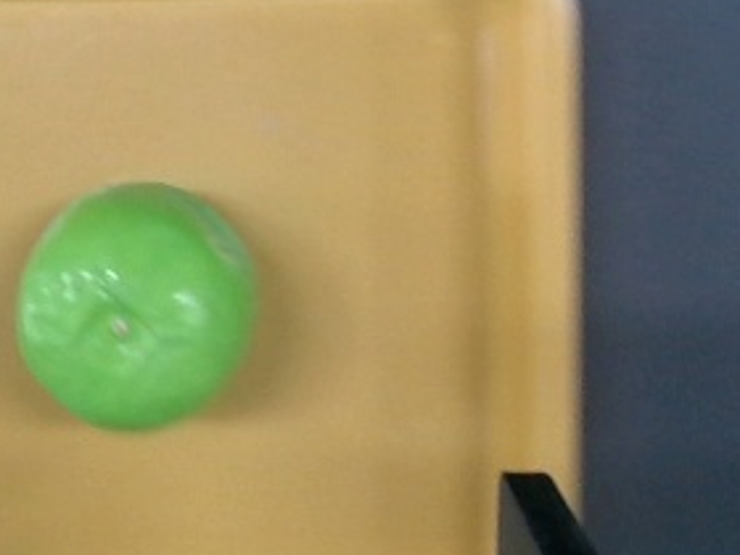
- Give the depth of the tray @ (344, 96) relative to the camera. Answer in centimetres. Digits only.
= 35.7
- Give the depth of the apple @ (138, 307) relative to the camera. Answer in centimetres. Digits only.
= 30.2
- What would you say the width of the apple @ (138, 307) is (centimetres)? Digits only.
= 7.2
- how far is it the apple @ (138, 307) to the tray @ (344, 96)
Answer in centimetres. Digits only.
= 10.8
